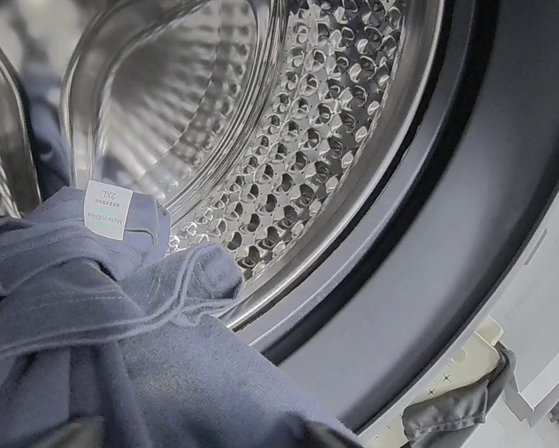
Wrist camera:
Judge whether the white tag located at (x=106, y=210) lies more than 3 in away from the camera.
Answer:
Yes
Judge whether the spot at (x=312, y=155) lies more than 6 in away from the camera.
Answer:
Yes
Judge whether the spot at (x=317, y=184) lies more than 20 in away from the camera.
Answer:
No
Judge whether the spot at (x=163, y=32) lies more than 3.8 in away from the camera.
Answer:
Yes
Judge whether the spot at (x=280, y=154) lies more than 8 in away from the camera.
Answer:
Yes
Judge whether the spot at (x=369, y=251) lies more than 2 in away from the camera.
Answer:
Yes
